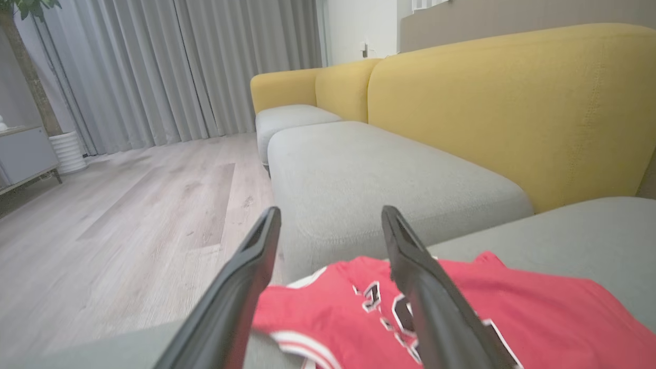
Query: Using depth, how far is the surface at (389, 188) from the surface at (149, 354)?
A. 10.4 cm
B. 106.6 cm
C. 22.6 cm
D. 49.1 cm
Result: D
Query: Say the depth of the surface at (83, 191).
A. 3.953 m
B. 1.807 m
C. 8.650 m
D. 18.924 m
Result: B
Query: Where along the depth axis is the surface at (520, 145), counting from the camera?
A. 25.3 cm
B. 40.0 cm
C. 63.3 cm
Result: C
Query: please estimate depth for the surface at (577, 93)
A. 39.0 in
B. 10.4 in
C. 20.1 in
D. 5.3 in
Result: C
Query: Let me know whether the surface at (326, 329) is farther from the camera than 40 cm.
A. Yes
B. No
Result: B
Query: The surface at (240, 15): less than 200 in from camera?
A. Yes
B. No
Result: A
